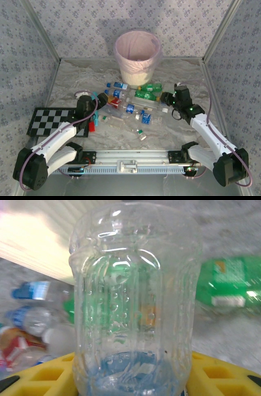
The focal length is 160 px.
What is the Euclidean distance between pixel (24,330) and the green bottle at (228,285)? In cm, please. about 36.4 centimetres
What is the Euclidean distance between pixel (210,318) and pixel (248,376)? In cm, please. about 17.4 centimetres
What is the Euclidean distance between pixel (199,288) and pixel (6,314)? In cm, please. about 50.7 centimetres
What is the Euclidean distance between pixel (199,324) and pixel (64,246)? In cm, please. about 22.3 centimetres
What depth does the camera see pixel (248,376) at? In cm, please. about 6.1 centimetres
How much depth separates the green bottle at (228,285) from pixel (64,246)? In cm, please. about 5.8 centimetres
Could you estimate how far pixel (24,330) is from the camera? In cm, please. about 32.0 centimetres
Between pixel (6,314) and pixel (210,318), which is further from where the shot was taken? pixel (6,314)
